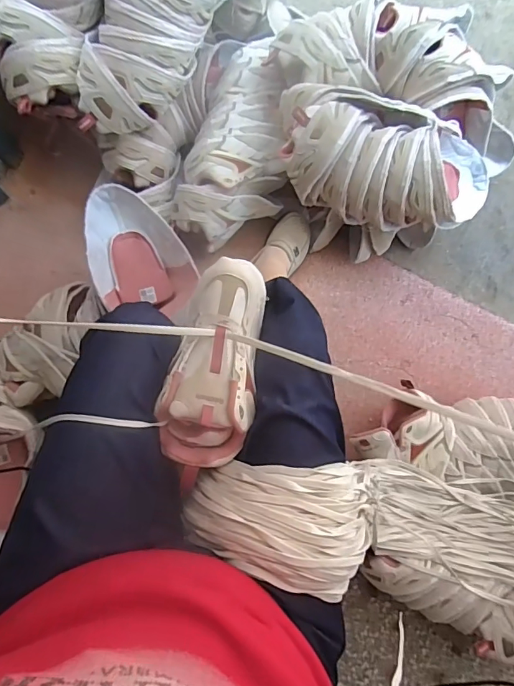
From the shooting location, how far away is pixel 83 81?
75.1cm

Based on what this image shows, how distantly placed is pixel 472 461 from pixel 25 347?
2.593ft

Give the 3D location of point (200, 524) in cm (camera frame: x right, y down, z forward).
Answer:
(-5.9, 18.8, 47.3)

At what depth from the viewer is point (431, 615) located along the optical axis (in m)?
0.819

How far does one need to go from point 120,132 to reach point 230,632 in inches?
29.93

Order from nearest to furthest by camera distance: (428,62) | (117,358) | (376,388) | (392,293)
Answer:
(376,388), (117,358), (428,62), (392,293)

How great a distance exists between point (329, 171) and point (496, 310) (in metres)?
0.555

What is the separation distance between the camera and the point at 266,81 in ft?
2.782

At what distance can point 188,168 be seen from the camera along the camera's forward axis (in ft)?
2.785

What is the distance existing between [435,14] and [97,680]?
1081mm

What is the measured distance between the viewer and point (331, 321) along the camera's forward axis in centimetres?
96.1

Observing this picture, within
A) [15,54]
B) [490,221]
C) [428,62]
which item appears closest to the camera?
[15,54]

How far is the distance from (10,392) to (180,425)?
41.1 centimetres

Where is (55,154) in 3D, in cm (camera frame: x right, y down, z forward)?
(-41.5, -38.8, 95.0)

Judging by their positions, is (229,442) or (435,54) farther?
(435,54)

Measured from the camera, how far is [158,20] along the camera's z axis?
772 millimetres

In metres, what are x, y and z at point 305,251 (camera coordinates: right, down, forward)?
(0.100, -0.190, 0.948)

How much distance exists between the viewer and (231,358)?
49.2cm

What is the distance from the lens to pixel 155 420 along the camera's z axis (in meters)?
0.487

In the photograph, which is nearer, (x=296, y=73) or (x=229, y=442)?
(x=229, y=442)

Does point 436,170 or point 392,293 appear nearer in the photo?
point 436,170

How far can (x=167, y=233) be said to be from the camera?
72.8 cm

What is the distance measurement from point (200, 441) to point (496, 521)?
617 mm
